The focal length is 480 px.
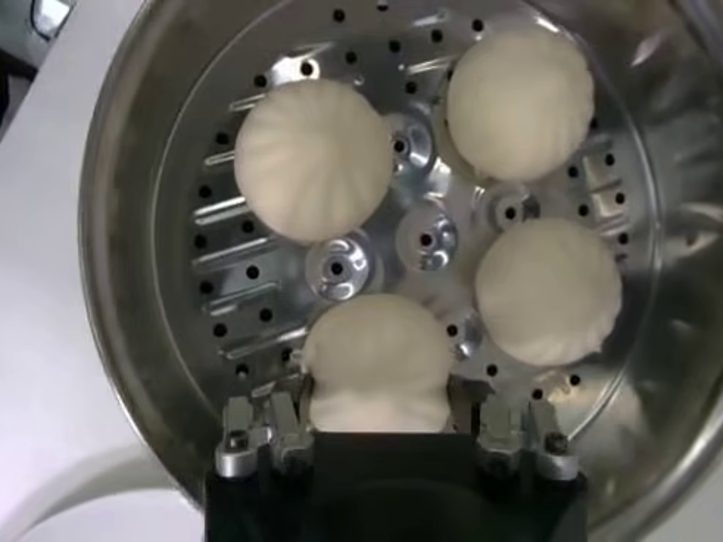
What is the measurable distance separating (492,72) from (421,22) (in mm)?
55

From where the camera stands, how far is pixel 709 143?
0.737 ft

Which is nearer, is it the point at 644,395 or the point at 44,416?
the point at 644,395

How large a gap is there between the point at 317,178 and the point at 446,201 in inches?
3.13

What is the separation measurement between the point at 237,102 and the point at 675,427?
0.830ft

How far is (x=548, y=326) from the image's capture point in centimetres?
22.9

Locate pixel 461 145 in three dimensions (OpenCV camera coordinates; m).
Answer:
(0.050, -0.062, 0.240)

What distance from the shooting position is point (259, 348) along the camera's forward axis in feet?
0.820

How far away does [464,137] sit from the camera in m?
0.235

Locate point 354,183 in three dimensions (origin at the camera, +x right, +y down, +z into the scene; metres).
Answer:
(-0.003, -0.038, 0.210)

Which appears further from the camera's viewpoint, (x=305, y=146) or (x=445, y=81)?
(x=445, y=81)

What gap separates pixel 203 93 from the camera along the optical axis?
228 mm

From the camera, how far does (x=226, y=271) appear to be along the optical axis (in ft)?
0.792

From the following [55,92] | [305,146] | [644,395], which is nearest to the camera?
[305,146]

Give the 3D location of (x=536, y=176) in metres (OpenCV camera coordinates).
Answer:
(0.086, -0.047, 0.238)

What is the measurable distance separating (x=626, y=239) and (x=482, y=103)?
0.113 m

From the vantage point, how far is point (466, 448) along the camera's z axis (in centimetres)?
15.8

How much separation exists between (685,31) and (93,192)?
26.1 centimetres

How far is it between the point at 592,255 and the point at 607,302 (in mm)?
23

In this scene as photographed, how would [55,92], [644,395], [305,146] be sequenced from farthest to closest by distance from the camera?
1. [55,92]
2. [644,395]
3. [305,146]

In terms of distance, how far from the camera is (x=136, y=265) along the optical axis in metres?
0.207

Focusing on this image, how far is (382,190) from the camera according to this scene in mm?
221
